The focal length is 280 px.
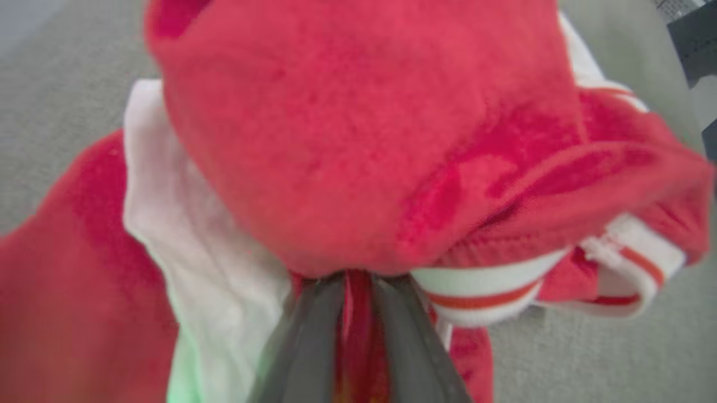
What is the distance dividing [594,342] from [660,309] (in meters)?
0.054

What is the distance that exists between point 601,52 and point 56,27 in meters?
0.383

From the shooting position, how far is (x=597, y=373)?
0.115 m

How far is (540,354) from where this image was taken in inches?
4.46

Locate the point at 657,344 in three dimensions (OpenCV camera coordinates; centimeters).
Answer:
(15.1, 7.5, 12.8)

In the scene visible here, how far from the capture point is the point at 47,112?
135 millimetres

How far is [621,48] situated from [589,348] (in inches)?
9.36

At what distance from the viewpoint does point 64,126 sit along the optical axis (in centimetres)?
13.2

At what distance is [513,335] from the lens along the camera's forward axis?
0.114 metres

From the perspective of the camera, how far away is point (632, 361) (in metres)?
0.122

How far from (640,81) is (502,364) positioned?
242mm

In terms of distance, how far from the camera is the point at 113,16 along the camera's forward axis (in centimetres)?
17.0

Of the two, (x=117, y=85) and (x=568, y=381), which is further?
(x=117, y=85)

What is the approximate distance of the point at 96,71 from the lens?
0.148 meters

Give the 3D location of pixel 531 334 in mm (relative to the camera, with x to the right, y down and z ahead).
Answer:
(75, 60, 116)

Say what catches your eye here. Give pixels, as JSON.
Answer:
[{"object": "garment", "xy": [358, 140]}]
